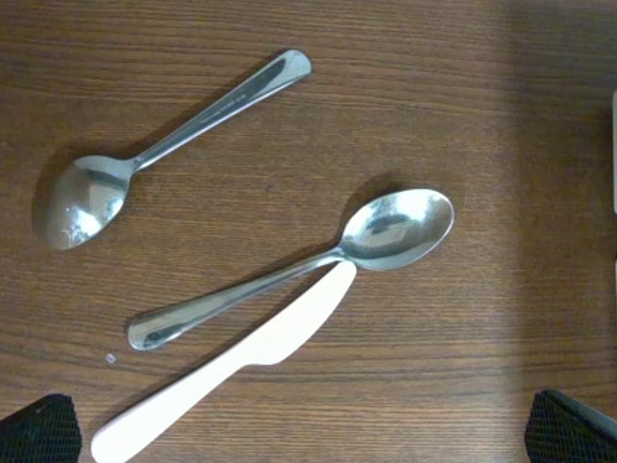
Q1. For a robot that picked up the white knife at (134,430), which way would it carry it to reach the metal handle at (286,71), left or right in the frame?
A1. right

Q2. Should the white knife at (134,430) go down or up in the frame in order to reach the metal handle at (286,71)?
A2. up

